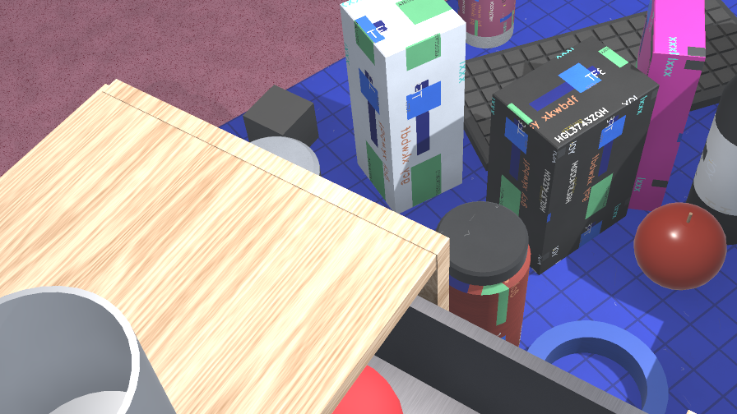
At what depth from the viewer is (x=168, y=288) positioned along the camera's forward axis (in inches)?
18.62

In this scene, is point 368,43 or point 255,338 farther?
point 368,43

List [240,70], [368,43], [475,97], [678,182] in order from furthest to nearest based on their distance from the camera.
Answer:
1. [240,70]
2. [475,97]
3. [678,182]
4. [368,43]

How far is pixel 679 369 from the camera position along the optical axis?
2.285 ft

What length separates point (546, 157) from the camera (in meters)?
0.650

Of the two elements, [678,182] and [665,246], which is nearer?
[665,246]

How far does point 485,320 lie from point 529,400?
143 mm

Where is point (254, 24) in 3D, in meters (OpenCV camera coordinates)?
(-0.265, -0.426, 2.155)

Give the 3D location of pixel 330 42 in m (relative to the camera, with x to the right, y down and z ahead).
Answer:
(-0.087, -0.374, 2.100)

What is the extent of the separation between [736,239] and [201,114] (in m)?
1.412

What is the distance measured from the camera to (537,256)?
0.740 metres

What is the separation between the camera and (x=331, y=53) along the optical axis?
207.7 centimetres

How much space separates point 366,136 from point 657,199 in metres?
0.249

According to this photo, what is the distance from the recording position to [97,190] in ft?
1.696

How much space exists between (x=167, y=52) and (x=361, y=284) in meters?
1.755

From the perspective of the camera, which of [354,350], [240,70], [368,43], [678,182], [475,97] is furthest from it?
[240,70]

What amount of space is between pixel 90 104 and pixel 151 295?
0.150 meters

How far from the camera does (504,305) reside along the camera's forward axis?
0.625 m

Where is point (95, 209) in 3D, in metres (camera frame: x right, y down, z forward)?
(-0.150, 0.002, 0.508)

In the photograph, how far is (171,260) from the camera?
0.484m

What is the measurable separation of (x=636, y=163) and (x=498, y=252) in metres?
0.188

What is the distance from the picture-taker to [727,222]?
2.426 ft
